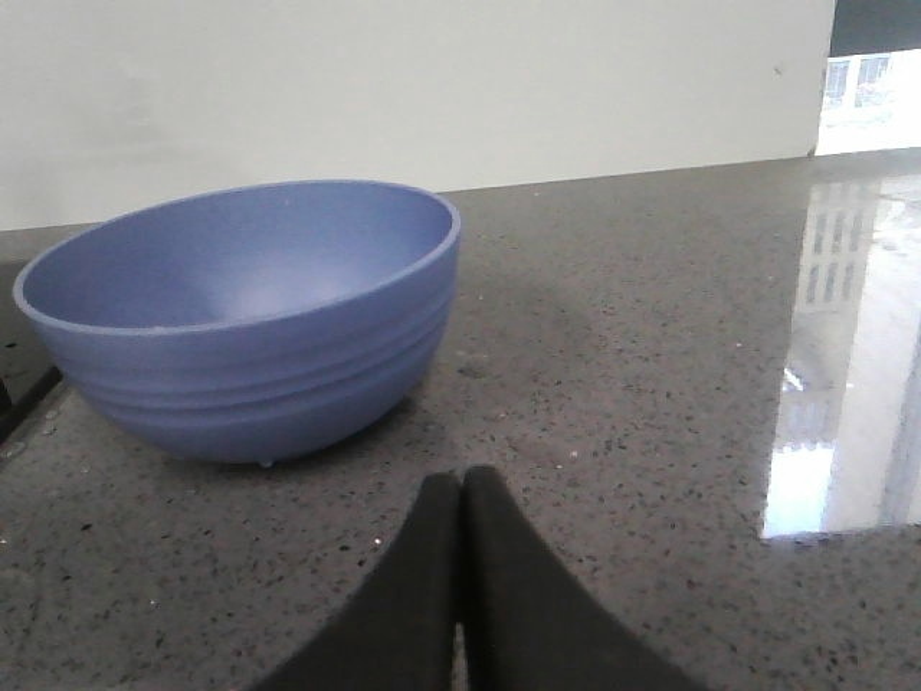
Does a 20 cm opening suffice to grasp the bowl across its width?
Yep.

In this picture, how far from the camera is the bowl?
The camera is 18.9 cm from the bowl.

